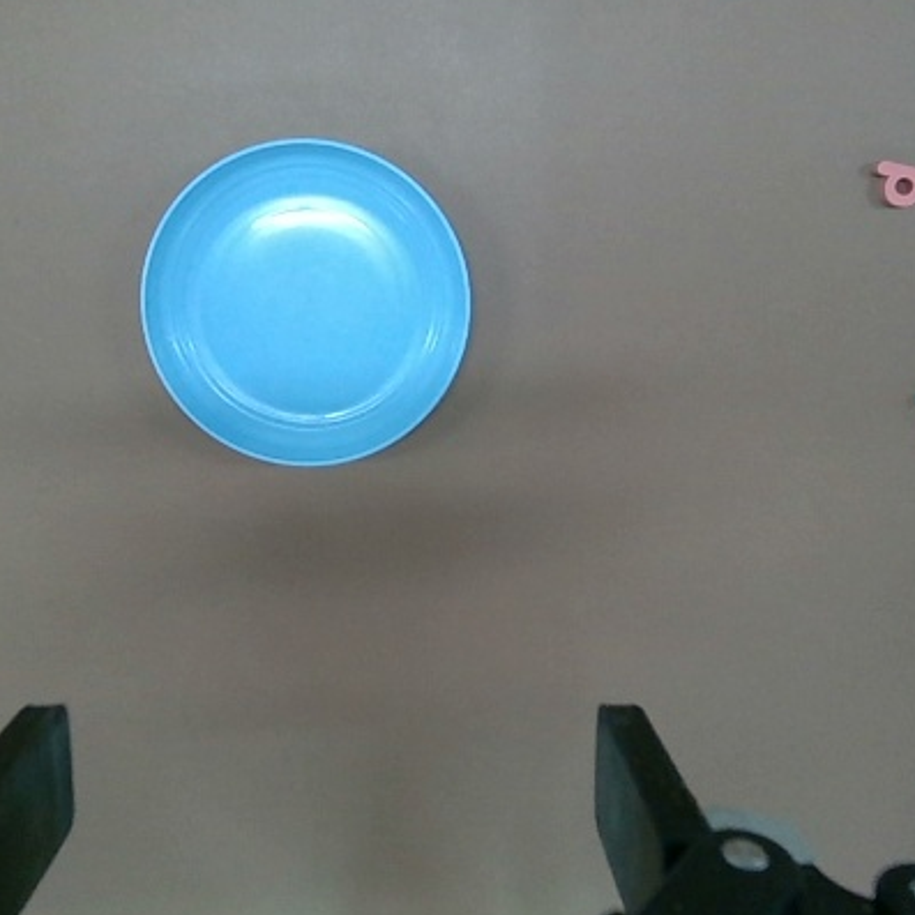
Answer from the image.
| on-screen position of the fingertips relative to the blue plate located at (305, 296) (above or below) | below |
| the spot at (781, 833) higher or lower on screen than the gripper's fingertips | lower |
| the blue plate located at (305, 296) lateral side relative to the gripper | left |
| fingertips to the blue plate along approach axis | 399 millimeters |
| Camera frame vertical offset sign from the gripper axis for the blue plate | up |
